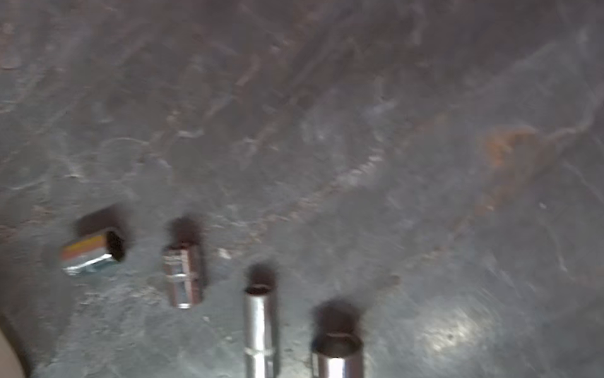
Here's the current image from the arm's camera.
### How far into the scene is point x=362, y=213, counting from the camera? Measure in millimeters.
194 mm

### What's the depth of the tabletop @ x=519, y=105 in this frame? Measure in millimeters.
185 mm

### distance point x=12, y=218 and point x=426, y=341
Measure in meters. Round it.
0.21 m

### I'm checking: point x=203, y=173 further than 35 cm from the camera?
nope

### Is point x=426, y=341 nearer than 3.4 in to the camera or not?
nope

